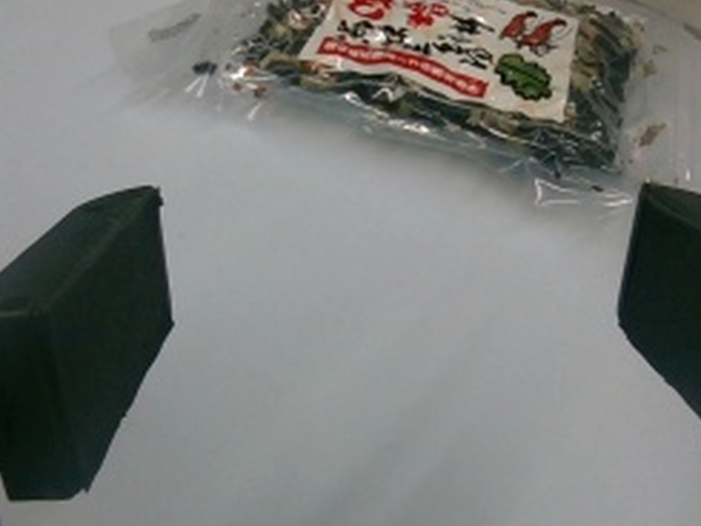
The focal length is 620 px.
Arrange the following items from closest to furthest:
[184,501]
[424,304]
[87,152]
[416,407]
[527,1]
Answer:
[184,501], [416,407], [424,304], [87,152], [527,1]

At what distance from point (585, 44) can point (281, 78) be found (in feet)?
0.51

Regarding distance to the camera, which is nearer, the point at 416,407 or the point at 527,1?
the point at 416,407

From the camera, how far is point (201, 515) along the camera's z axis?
6.66 inches

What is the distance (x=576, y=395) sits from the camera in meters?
0.20

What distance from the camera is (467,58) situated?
28.2 cm

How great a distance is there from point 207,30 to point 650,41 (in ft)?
0.73

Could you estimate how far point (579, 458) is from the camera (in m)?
0.19

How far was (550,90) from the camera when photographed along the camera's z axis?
0.900ft

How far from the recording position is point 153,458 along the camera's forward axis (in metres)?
0.18

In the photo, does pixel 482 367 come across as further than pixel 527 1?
No

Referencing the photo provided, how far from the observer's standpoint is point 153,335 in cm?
9.7

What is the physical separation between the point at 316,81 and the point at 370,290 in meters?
0.10

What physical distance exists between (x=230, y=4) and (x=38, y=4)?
9.9cm

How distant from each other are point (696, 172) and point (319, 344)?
0.19 m

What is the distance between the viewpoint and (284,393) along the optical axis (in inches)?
7.61

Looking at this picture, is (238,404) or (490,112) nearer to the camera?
(238,404)

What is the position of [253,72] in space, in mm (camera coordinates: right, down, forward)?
(-42, -83, 269)

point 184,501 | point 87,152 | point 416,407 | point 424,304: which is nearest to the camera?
point 184,501

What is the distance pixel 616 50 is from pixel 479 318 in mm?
179

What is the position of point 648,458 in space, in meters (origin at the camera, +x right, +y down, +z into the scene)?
(0.092, 0.060, 0.190)

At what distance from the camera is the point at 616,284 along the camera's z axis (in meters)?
0.23

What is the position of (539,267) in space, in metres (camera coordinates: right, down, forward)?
(0.071, 0.002, 0.234)
